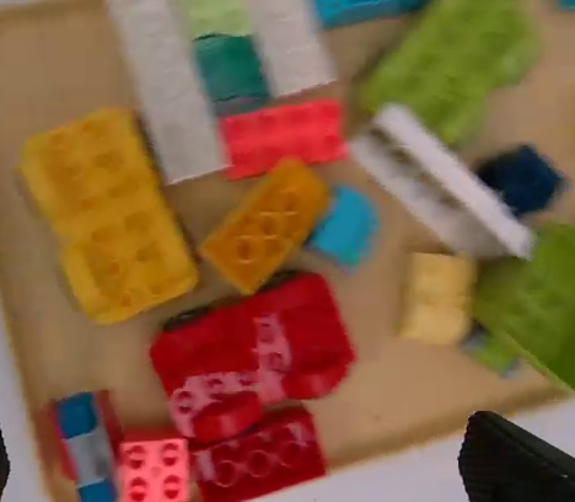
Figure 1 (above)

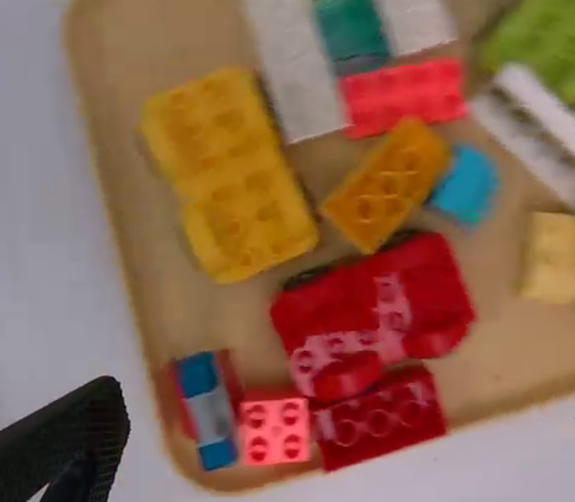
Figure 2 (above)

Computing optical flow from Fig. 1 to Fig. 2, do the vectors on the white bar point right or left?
right
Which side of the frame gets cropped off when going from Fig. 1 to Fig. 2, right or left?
right
